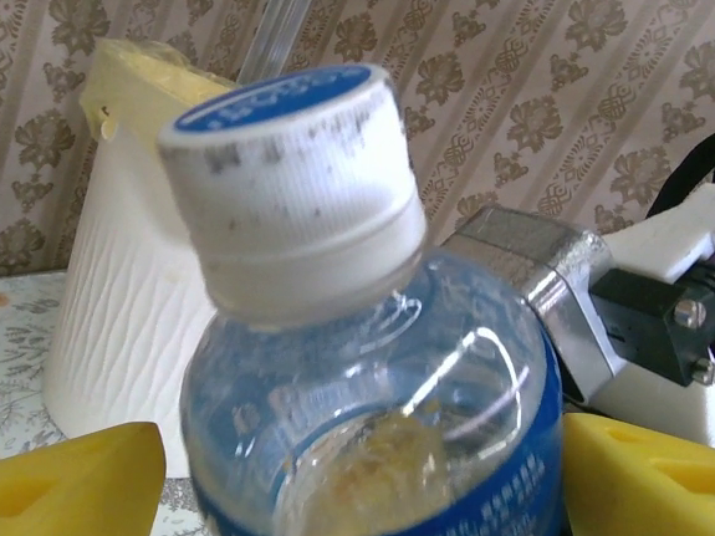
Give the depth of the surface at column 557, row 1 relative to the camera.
It's about 59.5 cm away.

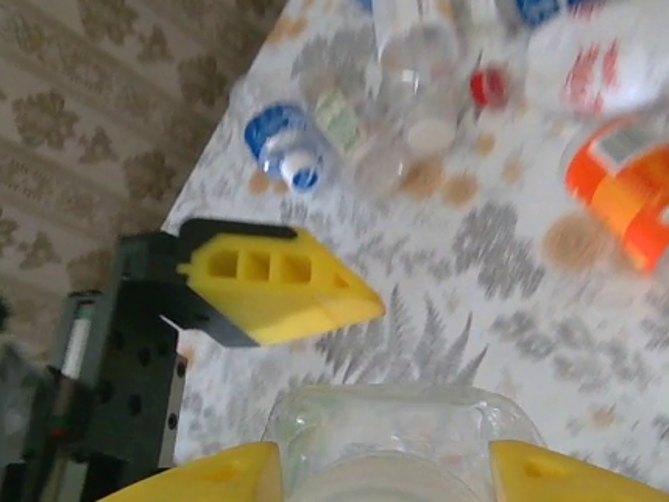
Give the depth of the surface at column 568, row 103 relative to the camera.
It's about 39.3 cm away.

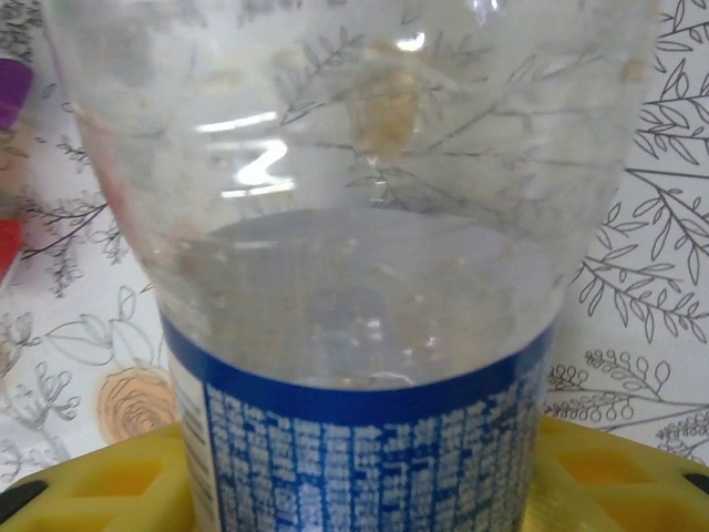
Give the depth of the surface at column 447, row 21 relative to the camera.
It's about 9.1 cm away.

